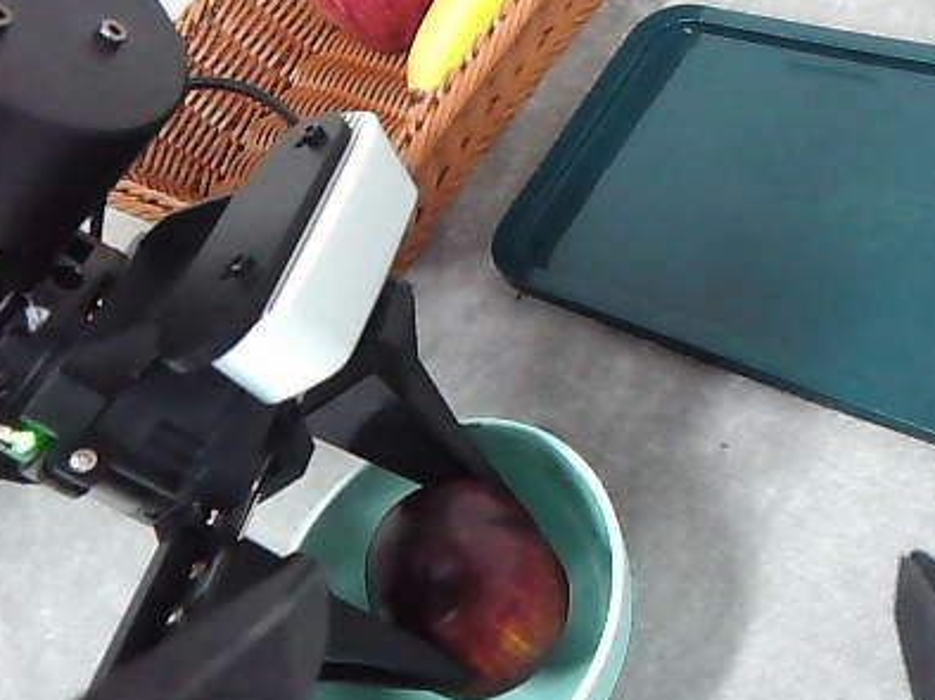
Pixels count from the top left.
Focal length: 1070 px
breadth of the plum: 61mm.
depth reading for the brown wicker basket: 552mm.
